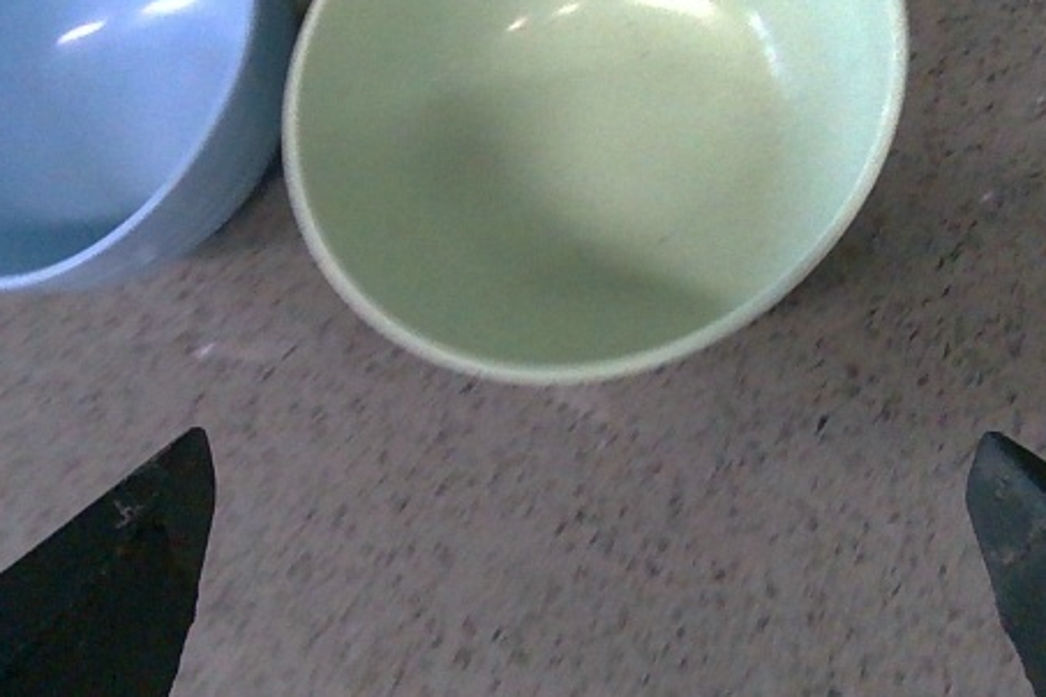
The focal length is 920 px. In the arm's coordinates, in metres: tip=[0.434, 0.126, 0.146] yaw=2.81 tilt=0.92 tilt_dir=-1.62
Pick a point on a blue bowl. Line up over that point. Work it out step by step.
Blue bowl: pixel (70, 111)
Spot straight below the gripper: (713, 521)
Offset right in the picture ~ -0.193 m
Offset up in the picture ~ 0.127 m
Picture right, in the arm's axes = (cos(yaw), sin(yaw)) = (cos(2.81), sin(2.81)) = (-0.946, 0.326)
Picture up, in the arm's axes = (-sin(yaw), cos(yaw)) = (-0.326, -0.946)
Move = offset right * picture right + offset up * picture up = -0.193 * (-0.946, 0.326) + 0.127 * (-0.326, -0.946) = (0.141, -0.183) m
Goal = tip + move = (0.434, 0.126) + (0.141, -0.183) = (0.575, -0.057) m
Length of the move = sqrt(0.141**2 + (-0.183)**2) = 0.231 m
Lined up before the move (within 0.02 m)? 0.231 >= 0.02, so no
